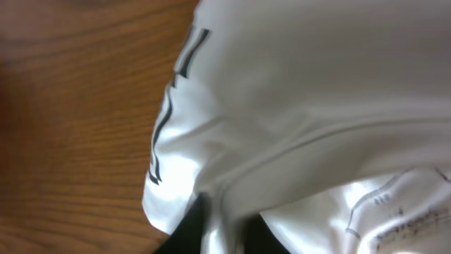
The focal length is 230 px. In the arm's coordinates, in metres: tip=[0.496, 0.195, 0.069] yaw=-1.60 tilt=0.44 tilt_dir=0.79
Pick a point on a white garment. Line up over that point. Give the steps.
White garment: at (304, 119)
Spot straight below the gripper: (249, 172)
Offset right in the picture ≈ 0.030 m
Offset up in the picture ≈ 0.033 m
Picture right, in the arm's axes = (cos(yaw), sin(yaw)) = (cos(-1.60), sin(-1.60)) = (-0.029, -1.000)
Picture up, in the arm's axes = (-sin(yaw), cos(yaw)) = (1.000, -0.029)
Move = offset right * picture right + offset up * picture up = 0.030 * (-0.029, -1.000) + 0.033 * (1.000, -0.029) = (0.032, -0.031) m
Goal = tip + move = (0.496, 0.195) + (0.032, -0.031) = (0.528, 0.164) m
Length of the move = sqrt(0.032^2 + (-0.031)^2) = 0.045 m
Lined up already (within 0.02 m)? 0.045 >= 0.02, so no
